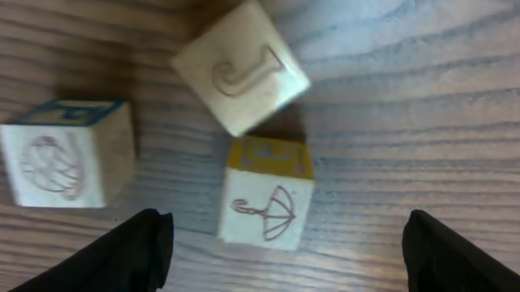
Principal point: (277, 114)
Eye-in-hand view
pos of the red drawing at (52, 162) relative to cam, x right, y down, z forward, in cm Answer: -7.2, 1.5, 10.2
